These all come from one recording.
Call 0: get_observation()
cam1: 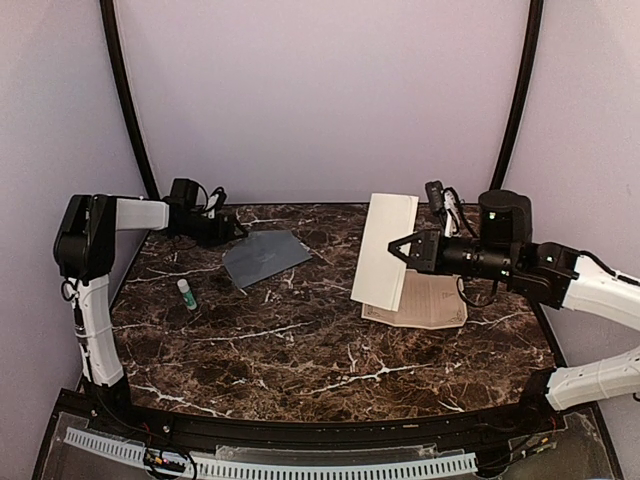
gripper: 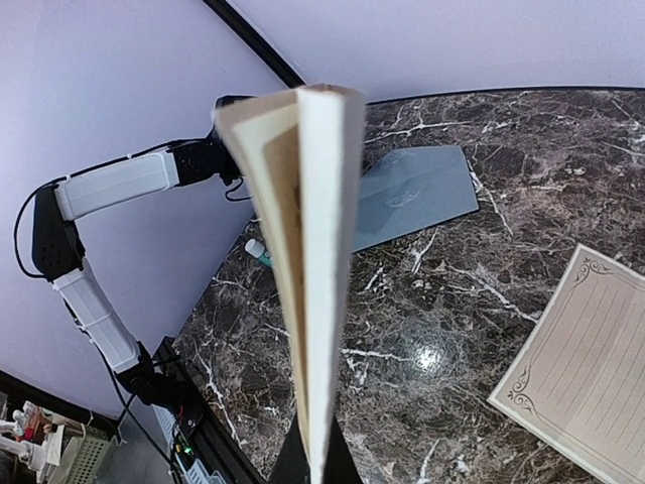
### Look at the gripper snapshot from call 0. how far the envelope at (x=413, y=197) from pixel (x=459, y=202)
8.0 cm.

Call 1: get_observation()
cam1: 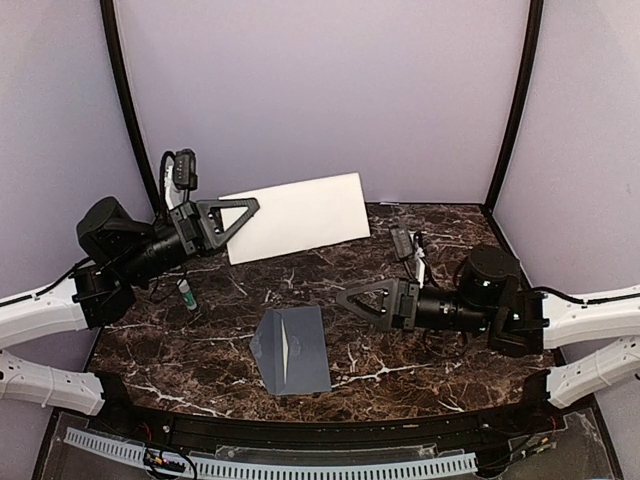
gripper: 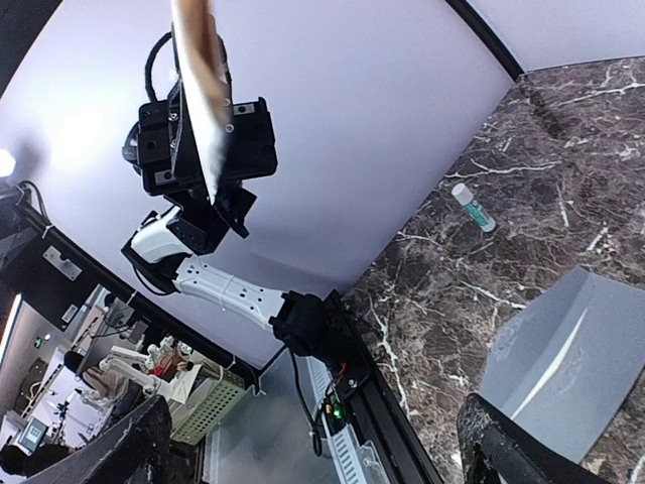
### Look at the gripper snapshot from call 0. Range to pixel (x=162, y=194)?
70.8 cm.

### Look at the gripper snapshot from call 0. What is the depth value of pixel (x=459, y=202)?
43.8 cm.

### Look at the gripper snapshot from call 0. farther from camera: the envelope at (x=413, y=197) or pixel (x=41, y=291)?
Pixel (x=41, y=291).

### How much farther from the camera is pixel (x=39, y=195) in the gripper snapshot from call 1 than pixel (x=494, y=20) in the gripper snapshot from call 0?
19.7 cm.

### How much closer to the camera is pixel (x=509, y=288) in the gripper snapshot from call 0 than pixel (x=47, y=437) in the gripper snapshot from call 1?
188.1 cm.

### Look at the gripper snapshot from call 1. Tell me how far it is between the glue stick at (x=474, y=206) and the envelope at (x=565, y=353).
25.3 cm.

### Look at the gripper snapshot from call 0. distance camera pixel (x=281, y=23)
69.0 cm.

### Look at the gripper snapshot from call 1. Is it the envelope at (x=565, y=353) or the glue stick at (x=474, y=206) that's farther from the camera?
The glue stick.

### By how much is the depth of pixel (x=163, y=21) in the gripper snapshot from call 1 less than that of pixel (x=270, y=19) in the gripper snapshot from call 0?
12.3 cm.

